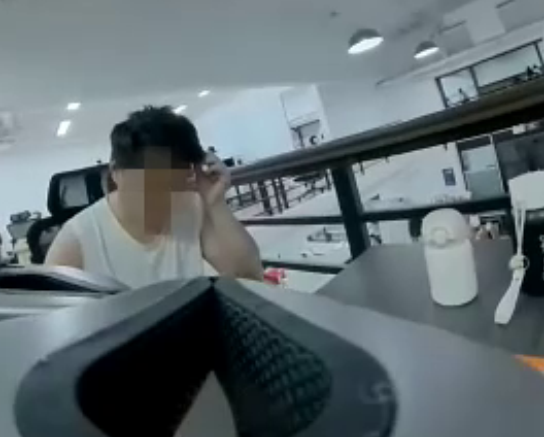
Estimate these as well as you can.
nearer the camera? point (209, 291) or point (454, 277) Of point (209, 291) and point (454, 277), the camera is closer to point (209, 291).
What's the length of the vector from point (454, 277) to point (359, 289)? Point (454, 277) and point (359, 289) are 18.8 centimetres apart.
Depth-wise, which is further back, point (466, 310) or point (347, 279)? Looking at point (466, 310) and point (347, 279), the one further back is point (347, 279).
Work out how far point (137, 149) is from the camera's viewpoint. Relative to the camera, point (137, 149) sits at a depth of 59.2 centimetres.
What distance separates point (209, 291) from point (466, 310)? In the real scene, point (209, 291) and point (466, 310) are separated by 44.8 centimetres, point to point.
